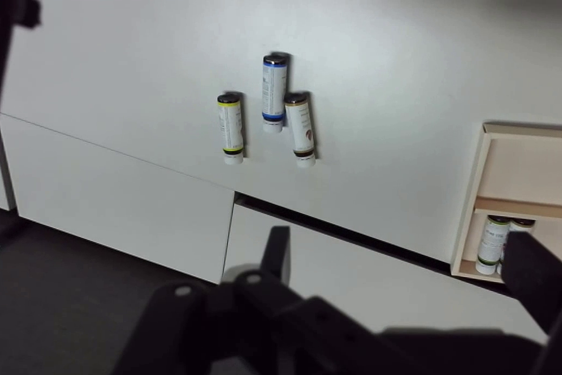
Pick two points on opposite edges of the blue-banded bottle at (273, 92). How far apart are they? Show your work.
Actual size ≈ 7.4 cm
Endpoints: (271, 124), (276, 51)
Size in the image = √((276 - 271)² + (124 - 51)²) = 73 px
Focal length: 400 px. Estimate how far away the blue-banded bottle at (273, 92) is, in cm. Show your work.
Distance = focal length · actual size / size in the image = 400 · 7.4 / 73 = 40.5 cm
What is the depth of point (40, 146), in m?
0.539
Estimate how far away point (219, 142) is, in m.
0.475
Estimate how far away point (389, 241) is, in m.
0.495
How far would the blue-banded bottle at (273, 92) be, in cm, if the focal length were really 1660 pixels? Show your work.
Distance = focal length · actual size / size in the image = 1660 · 7.4 / 73 = 168.3 cm
